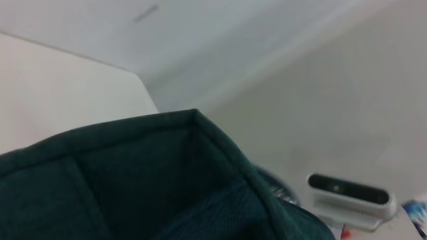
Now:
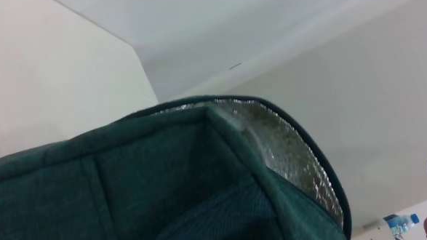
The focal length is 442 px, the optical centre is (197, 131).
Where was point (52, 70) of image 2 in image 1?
[57, 116]
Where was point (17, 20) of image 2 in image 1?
[22, 77]
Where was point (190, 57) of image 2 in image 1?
[193, 72]
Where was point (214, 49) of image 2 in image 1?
[215, 62]
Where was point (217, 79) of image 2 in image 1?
[223, 86]
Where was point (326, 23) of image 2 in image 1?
[325, 22]
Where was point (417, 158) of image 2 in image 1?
out of view
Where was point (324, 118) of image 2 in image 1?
[332, 112]
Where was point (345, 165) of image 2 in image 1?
[358, 156]
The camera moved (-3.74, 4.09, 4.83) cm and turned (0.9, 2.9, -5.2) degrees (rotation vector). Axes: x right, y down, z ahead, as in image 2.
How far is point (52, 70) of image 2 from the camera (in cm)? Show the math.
In image 1: (57, 116)
Lens distortion: small
Corrected for the turn = (57, 116) rotated by (-0.9, -2.9, 5.2) degrees = (34, 109)
Parallax in y = 109 - 70 = 39 px
Pixels from centre = 109 - 131 = -22 px
Depth = (focal length × move down - pixels from centre × move ahead) / parallax = (442 × 4.09 - (-22) × 4.83) / 39 = (1807.78 - (-106.26)) / 39 = 1914.04 / 39 = 49.1 cm
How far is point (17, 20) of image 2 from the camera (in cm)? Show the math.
In image 1: (22, 77)
Lens distortion: small
Corrected for the turn = (22, 77) rotated by (-0.9, -2.9, 5.2) degrees = (1, 66)
Parallax in y = 66 - 20 = 46 px
Pixels from centre = 66 - 131 = -65 px
Depth = (focal length × move down - pixels from centre × move ahead) / parallax = (442 × 4.09 - (-65) × 4.83) / 46 = (1807.78 - (-313.95)) / 46 = 2121.73 / 46 = 46.1 cm
